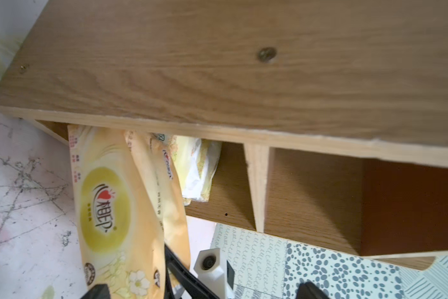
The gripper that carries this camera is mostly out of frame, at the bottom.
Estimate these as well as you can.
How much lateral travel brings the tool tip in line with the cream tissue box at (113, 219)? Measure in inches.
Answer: Roughly 2.1 in to the left for the cream tissue box at (113, 219).
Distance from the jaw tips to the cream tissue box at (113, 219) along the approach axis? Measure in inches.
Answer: About 1.5 in.
